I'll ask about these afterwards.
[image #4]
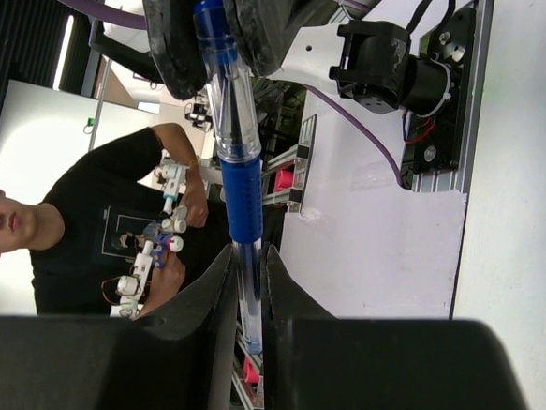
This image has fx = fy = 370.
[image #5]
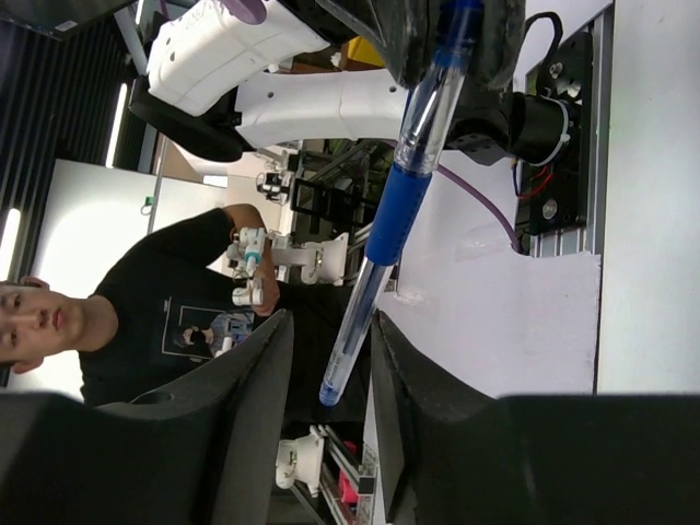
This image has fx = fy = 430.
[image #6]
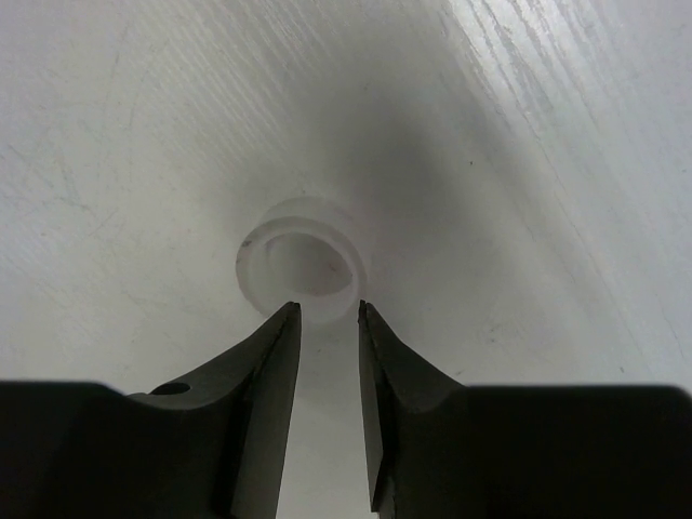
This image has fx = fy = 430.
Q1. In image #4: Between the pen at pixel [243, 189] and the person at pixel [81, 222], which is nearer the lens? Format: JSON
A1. {"result": "pen"}

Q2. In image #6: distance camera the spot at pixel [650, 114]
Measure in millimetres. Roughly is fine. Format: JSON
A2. {"result_mm": 132}

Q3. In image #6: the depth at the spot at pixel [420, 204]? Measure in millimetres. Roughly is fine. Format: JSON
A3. {"result_mm": 158}

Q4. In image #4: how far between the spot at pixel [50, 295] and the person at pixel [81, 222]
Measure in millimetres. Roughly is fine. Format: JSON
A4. {"result_mm": 218}

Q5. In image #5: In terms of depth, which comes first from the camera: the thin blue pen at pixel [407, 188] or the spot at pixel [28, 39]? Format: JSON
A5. {"result": "thin blue pen at pixel [407, 188]"}

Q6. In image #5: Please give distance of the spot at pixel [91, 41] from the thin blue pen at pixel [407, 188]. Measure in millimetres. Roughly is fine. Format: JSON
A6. {"result_mm": 4548}

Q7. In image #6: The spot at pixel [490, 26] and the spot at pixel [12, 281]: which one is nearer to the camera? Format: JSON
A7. {"result": "spot at pixel [490, 26]"}

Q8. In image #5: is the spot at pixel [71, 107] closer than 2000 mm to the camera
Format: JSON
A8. {"result": false}

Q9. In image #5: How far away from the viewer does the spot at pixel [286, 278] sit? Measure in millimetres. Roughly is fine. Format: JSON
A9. {"result_mm": 1210}

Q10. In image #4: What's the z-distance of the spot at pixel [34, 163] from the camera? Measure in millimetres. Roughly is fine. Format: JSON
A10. {"result_mm": 3268}

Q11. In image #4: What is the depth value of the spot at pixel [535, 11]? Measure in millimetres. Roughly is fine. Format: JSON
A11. {"result_mm": 359}

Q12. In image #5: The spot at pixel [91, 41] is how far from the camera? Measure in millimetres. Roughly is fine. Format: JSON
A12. {"result_mm": 3589}

